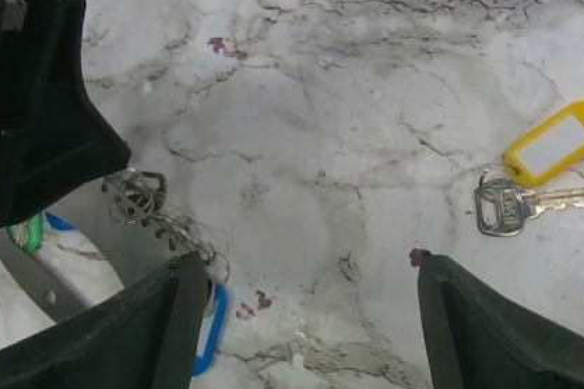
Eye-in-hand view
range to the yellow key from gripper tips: 147 millimeters
